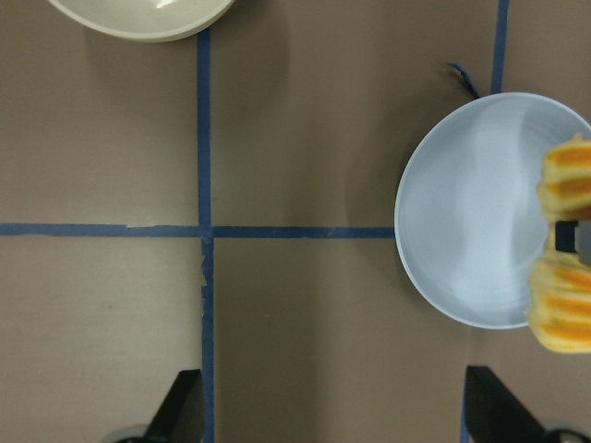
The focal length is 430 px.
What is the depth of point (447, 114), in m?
0.365
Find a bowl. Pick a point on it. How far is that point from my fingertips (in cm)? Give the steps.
Where the fingertips would meet: pixel (331, 376), depth ~ 16.0 cm
Bowl: pixel (471, 226), depth ~ 37.8 cm
Ahead = object depth - fingertip depth = 37.8 - 16.0 = 21.8 cm
Right of the fingertips ~ 14.0 cm
Down from the fingertips ~ -5.5 cm
Straight-line distance = sqrt(ahead**2 + right**2 + down**2) = sqrt(21.8**2 + 14.0**2 + (-5.5)**2) = 26.5 cm
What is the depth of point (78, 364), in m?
0.357
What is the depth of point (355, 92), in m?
0.353
